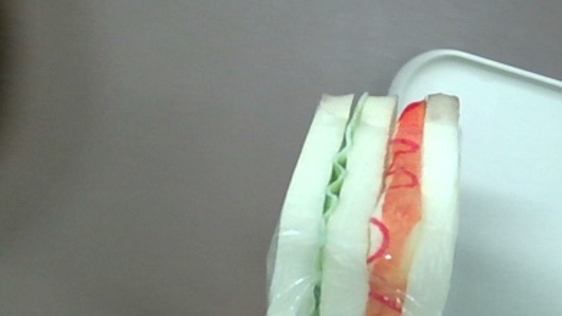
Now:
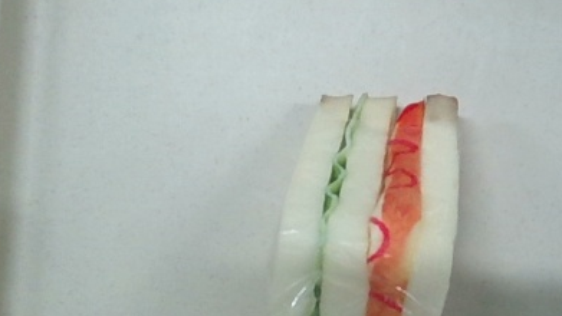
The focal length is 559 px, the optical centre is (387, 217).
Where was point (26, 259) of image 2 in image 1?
hidden
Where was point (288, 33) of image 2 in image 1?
[549, 149]
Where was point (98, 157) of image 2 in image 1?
hidden
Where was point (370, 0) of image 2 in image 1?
out of view
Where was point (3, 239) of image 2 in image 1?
hidden
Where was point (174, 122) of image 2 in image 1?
[471, 188]
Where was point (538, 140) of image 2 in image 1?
out of view
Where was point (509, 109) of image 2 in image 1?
out of view
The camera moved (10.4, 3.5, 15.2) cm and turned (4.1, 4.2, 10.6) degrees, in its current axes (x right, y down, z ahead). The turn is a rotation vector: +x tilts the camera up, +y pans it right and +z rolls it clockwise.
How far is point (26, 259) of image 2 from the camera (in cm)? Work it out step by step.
In image 1: hidden, so can't triangulate
Depth ≈ 21.2 cm
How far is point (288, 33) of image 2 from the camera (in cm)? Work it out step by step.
In image 1: (549, 149)
Lens distortion: small
With the camera's turn undone = (549, 149) rotated by (-4.1, -4.2, -10.6) degrees = (493, 166)
Disparity in x = 493 − 288 = 205 px
Pixels from centre = 493 − 387 = 106 px
Depth = (focal length × move right − pixels from centre × move ahead) / disparity = (559 × 10.4 − 106 × 15.2) / 205 = (5813.6 − 1611.2) / 205 = 4202.4 / 205 = 20.5 cm
